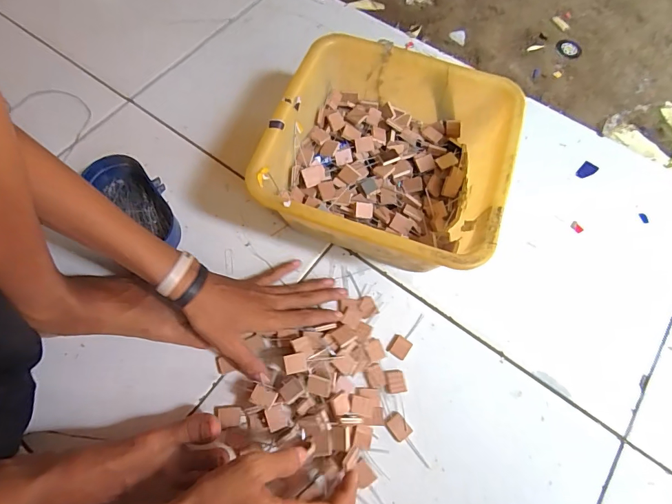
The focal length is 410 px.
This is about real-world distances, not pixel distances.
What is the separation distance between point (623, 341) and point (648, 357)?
3.1 centimetres

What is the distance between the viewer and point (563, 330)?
1.670 feet

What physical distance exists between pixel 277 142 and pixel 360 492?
1.266 ft

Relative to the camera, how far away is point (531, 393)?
477mm

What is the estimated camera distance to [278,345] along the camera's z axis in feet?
1.54

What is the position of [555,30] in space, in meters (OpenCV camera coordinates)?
(0.459, -0.463, 0.867)

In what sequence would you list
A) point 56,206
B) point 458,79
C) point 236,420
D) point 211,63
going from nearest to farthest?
point 56,206
point 236,420
point 458,79
point 211,63

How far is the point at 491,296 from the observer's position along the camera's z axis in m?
0.52

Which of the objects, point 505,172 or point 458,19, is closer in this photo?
point 505,172

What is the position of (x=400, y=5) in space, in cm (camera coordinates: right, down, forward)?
(14.3, -55.2, 91.6)

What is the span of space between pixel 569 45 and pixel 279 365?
0.85 m

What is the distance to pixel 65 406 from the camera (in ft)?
1.46

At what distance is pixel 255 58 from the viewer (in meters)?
0.67

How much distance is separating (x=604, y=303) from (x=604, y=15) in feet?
2.34

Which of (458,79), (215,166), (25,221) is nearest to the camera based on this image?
(25,221)

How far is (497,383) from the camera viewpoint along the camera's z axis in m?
0.48

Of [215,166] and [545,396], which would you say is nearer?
[545,396]

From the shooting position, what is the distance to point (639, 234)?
0.57 meters

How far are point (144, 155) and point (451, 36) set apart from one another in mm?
654

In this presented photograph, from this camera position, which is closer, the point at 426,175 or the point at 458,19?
the point at 426,175

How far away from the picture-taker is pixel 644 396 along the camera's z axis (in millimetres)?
483

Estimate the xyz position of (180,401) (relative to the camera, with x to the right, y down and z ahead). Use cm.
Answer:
(-17.7, 16.9, 45.1)

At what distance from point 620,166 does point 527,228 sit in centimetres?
19.7
